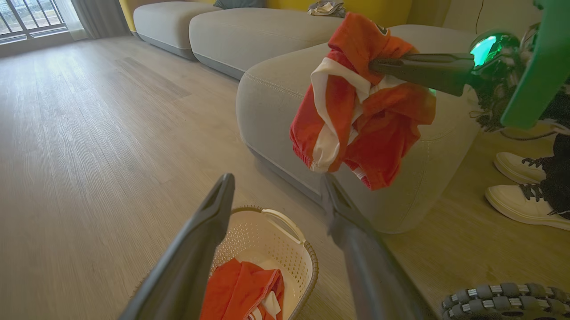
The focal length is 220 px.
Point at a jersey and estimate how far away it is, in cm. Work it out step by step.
Location: (370, 129)
Endpoints: (310, 79), (420, 136)
Apparent size = √((420 - 310)² + (136 - 79)²) = 124 px
Physical size ≈ 12.9 cm
Distance = focal length · physical size / apparent size = 220 · 12.9 / 124 = 22.9 cm
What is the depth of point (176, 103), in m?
1.199
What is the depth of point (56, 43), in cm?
239.6
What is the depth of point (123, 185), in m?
0.724
